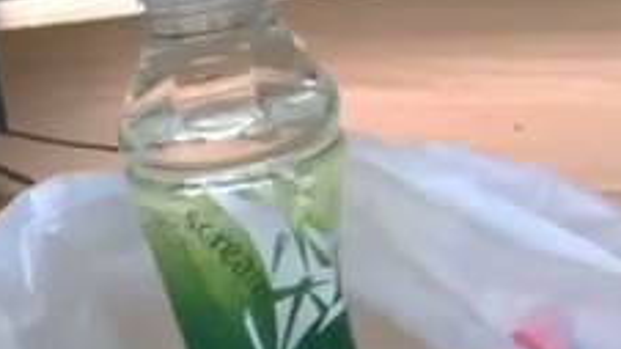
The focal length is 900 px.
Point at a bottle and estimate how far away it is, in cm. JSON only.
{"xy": [234, 144], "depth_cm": 24.0}
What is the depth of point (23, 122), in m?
0.725
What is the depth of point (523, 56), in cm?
55.4
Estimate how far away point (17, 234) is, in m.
0.284
